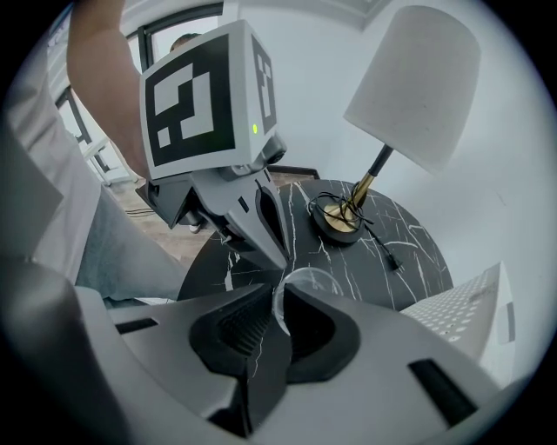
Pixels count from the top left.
the point at x=384, y=134 compared to the point at x=338, y=121, nearer	The point at x=384, y=134.
Euclidean the point at x=373, y=235–the point at x=384, y=134	27.6 cm.
lens-to-point at x=289, y=182 distance	152.7 cm.
depth reading for the point at x=379, y=208	36.6 cm.
the point at x=384, y=291 distance from lens	22.0 cm.
